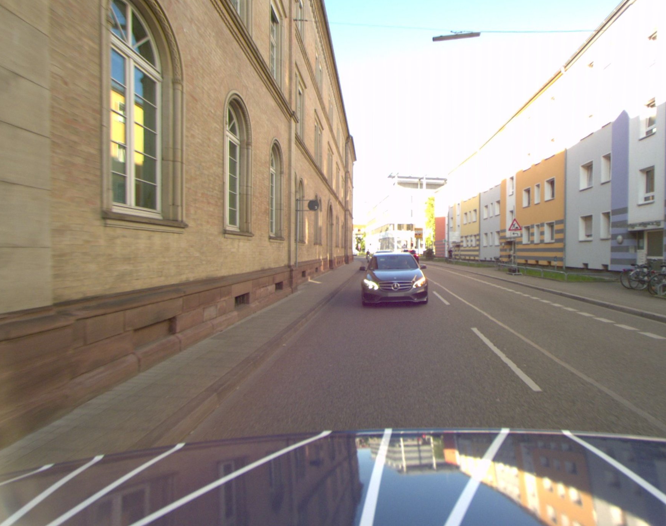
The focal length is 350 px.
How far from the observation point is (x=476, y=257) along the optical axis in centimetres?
3561

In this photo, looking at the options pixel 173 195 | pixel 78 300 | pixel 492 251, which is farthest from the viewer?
pixel 492 251

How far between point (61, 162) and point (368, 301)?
6787 millimetres

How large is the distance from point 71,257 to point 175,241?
65.2 inches

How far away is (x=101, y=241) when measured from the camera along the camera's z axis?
4.04 m

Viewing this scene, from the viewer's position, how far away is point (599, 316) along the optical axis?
25.6ft

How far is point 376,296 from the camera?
351 inches

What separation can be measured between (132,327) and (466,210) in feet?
130

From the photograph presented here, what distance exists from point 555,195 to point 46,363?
2329 cm

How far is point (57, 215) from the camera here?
11.7 ft

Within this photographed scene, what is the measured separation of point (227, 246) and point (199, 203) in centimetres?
125

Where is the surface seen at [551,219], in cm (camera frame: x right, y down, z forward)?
(1391, -276, 1997)

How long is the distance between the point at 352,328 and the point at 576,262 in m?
16.2

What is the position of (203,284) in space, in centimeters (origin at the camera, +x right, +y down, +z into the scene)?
(-206, 34, 621)

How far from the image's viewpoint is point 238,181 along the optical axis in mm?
8024

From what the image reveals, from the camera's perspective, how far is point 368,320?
8211mm

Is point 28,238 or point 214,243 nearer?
point 28,238

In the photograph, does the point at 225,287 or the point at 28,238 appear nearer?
the point at 28,238

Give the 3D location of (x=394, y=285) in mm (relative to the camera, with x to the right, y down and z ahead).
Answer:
(1656, 591, 8846)

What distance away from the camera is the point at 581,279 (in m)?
14.4

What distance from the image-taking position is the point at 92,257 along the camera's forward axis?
12.9 ft

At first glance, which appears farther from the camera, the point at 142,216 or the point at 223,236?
the point at 223,236

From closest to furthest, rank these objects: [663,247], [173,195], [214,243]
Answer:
[173,195] → [214,243] → [663,247]
